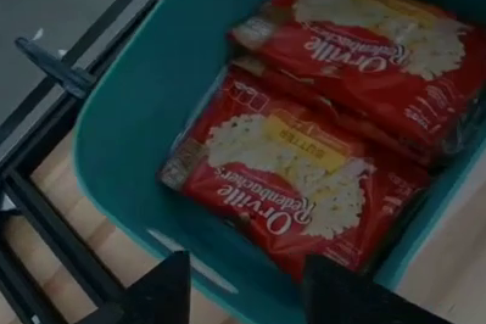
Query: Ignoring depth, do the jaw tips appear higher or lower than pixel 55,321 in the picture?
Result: higher
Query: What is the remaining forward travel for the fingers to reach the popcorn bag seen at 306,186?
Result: 148 mm
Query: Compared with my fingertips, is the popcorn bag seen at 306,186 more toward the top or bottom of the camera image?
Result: top
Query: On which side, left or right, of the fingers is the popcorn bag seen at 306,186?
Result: right
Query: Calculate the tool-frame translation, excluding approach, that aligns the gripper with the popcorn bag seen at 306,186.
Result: right: 47 mm, down: 21 mm
